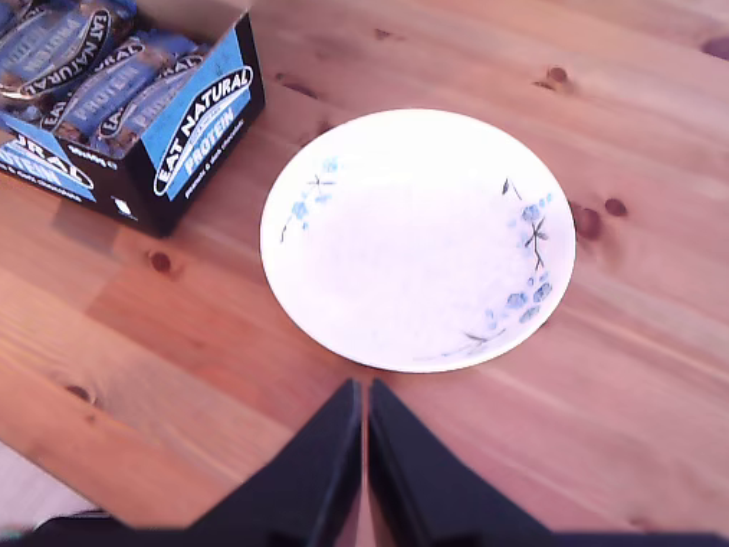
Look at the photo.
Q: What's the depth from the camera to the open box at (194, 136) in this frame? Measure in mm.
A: Estimated at 426 mm.
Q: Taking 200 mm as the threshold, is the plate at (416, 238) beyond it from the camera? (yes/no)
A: yes
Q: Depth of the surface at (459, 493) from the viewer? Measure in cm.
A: Somewhere near 8.7 cm.
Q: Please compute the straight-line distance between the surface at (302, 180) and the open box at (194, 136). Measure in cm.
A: About 7.6 cm apart.
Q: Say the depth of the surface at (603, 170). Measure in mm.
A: Maybe 467 mm.
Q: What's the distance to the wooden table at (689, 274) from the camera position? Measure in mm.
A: 425 mm.
